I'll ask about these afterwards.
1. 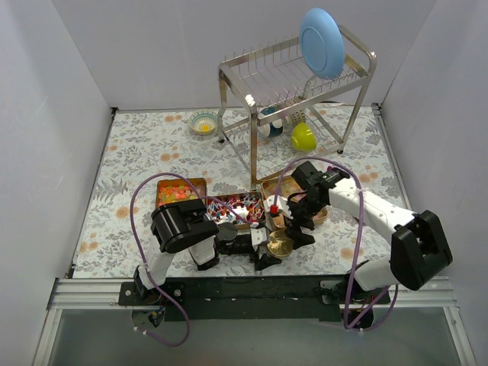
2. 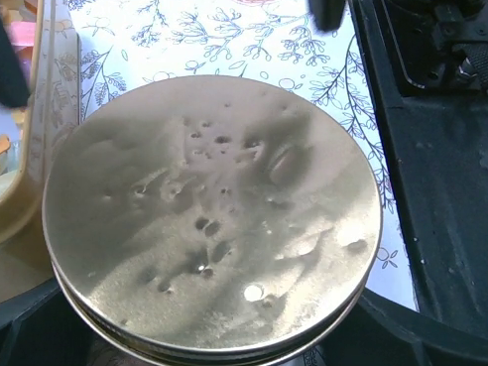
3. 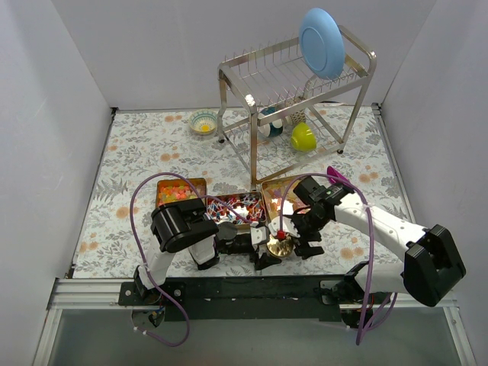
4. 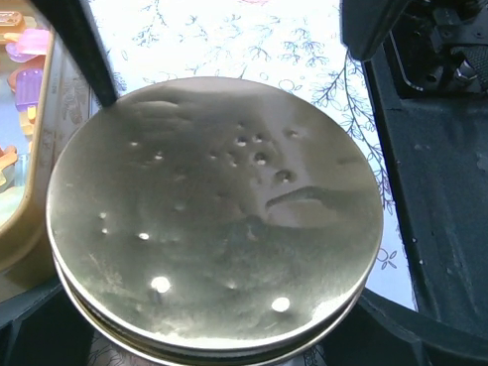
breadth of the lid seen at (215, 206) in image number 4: 8cm
